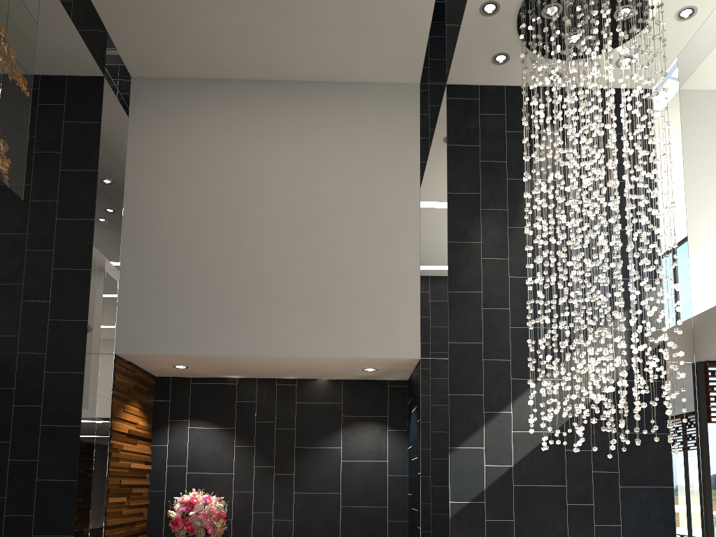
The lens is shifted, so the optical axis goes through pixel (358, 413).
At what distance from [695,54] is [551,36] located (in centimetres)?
160

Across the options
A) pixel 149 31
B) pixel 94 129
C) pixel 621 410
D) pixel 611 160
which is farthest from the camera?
pixel 94 129

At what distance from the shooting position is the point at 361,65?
255 inches

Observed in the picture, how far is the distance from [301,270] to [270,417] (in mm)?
1993

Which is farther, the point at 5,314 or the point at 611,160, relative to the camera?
the point at 5,314

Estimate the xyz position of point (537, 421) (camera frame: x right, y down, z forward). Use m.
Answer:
(1.88, 0.08, 6.31)

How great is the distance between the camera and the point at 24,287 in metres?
6.38

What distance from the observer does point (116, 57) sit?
6.40m

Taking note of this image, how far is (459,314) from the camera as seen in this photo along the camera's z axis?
6434mm

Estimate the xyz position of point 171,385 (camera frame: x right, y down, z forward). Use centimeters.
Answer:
(-234, -35, 758)

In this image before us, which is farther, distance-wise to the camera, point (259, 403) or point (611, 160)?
point (259, 403)

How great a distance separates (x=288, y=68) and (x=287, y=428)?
406 cm

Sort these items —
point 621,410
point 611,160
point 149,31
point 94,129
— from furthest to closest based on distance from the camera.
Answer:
point 94,129 > point 149,31 > point 611,160 > point 621,410

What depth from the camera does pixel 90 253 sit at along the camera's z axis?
6.44 meters

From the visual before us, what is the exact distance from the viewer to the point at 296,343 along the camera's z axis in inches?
251

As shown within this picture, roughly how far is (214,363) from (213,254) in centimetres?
117

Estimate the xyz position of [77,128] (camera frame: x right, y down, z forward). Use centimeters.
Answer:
(-308, -312, 661)

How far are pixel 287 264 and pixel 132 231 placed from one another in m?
1.70

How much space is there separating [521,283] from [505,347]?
74 centimetres

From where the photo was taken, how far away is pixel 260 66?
6.51m

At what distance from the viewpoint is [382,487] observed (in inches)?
295

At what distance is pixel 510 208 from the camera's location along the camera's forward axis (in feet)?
21.6
